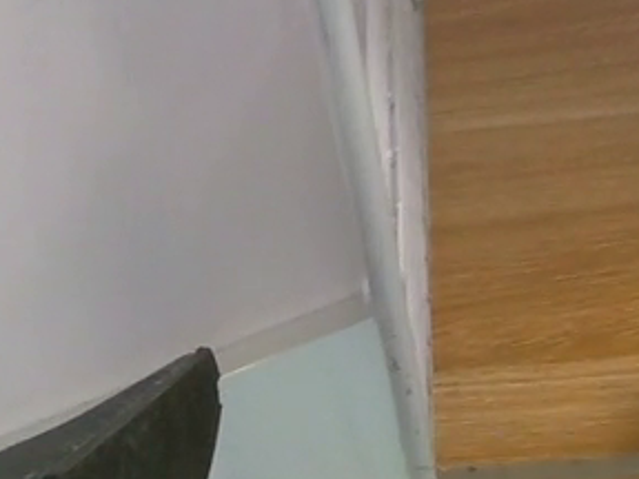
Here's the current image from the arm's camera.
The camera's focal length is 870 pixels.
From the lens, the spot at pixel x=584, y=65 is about two hundred thirty-one millimetres away.
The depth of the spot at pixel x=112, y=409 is one hundred twenty-four millimetres.
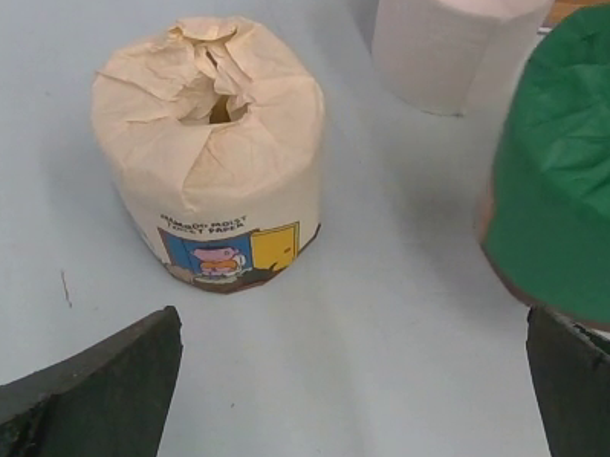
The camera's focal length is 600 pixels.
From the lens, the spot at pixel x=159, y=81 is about two hundred ninety-three millimetres away.
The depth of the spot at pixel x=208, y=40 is two hundred ninety-seven millimetres.
